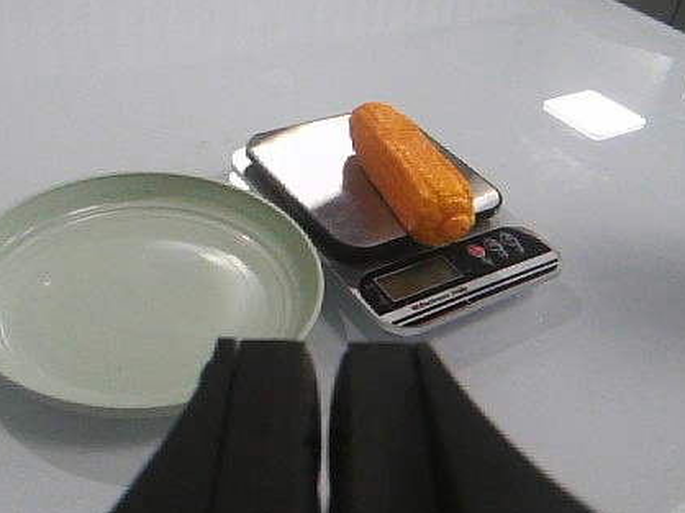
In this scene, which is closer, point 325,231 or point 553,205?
point 325,231

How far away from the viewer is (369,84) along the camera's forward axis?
73.2cm

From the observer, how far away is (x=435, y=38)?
2.727 ft

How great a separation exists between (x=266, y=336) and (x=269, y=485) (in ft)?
1.26

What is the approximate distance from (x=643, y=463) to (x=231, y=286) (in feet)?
0.80

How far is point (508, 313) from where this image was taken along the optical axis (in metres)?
0.51

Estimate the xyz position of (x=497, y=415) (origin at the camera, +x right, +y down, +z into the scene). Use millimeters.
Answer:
(84, 85, 443)

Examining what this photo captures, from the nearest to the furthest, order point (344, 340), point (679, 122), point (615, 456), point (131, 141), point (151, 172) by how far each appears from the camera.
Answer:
point (615, 456), point (344, 340), point (151, 172), point (131, 141), point (679, 122)

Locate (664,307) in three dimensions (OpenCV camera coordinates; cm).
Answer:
(21.0, 3.3, 53.5)

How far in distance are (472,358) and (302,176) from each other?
161 millimetres

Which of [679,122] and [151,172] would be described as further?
[679,122]

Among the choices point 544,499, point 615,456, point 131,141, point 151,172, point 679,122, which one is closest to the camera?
point 544,499

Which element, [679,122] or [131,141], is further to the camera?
[679,122]

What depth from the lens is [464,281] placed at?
0.49 m

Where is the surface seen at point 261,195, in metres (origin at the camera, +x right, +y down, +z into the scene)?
(-0.055, -0.041, 0.537)

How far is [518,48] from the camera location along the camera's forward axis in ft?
2.76

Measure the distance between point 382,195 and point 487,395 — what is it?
0.476ft

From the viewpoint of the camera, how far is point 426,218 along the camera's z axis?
18.41 inches

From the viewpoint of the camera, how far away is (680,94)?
0.80 meters

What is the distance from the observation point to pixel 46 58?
68.9cm

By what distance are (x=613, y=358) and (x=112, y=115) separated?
1.345 feet

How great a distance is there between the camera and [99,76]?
2.223 ft

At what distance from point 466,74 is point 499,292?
1.149ft
